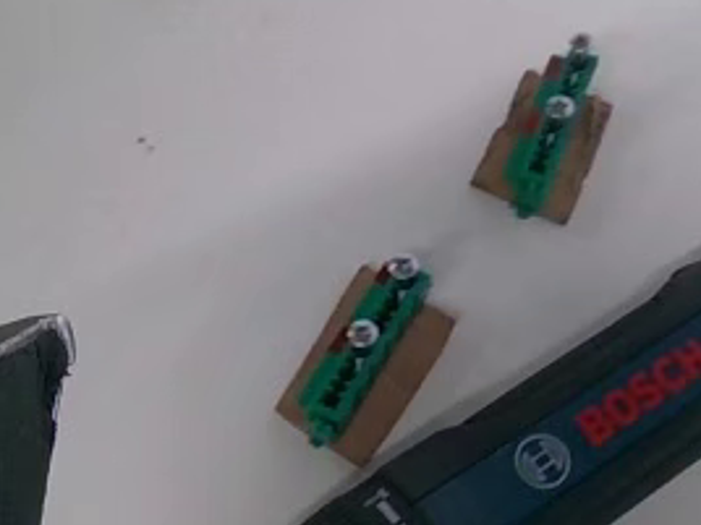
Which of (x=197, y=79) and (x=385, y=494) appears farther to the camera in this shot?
(x=197, y=79)

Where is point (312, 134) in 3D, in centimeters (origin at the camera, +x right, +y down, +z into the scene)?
(-1.0, -3.3, 26.9)

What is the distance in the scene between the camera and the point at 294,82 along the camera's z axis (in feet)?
0.902

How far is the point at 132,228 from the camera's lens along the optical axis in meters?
0.255

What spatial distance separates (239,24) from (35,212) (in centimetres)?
7.6

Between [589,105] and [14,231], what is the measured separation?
15.1 centimetres

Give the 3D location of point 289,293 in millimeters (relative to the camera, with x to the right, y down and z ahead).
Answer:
(-15, 8, 250)

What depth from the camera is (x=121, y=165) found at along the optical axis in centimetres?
26.2

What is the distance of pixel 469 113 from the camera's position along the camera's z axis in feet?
0.897

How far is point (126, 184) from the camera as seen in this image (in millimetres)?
260

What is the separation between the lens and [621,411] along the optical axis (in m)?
0.211

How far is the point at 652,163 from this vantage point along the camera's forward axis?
268mm

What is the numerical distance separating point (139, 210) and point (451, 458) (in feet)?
0.341

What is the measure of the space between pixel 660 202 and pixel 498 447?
9.2 centimetres

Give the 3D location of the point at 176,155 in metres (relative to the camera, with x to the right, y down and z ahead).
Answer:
(-0.045, -0.027, 0.264)

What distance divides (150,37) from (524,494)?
0.518ft

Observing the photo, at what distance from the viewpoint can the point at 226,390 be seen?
0.785 ft

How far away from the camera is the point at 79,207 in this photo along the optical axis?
0.840 feet

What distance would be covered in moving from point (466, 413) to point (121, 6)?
14.5cm
